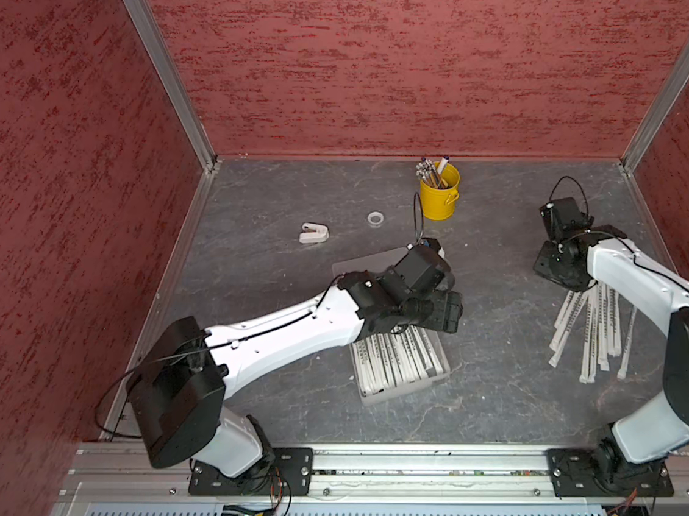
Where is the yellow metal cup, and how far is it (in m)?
(436, 203), 1.060 m
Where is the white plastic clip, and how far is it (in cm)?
(311, 233), 105.4 cm
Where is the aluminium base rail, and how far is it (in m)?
(397, 477), 0.759 m
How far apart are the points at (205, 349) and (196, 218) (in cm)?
77.1
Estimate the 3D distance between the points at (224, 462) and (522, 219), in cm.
81.3
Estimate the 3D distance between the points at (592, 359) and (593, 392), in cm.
6.4
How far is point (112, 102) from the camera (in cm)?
85.9
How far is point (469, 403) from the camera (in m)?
0.832
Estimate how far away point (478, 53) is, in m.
1.011
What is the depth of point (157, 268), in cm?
102.6
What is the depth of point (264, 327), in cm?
48.5
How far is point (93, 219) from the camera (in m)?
0.805
